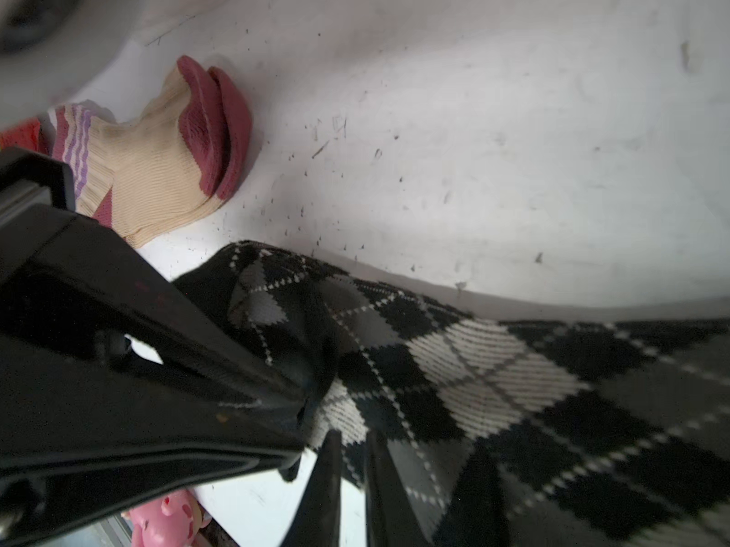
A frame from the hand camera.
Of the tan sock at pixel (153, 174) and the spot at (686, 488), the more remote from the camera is the tan sock at pixel (153, 174).
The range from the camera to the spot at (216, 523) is 201 mm.
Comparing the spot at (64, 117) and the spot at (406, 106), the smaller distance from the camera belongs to the spot at (406, 106).
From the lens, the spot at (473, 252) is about 107 mm away.
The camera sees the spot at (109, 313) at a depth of 73 mm.
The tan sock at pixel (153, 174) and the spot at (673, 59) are 255 mm apart.
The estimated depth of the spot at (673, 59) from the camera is 81 mm.
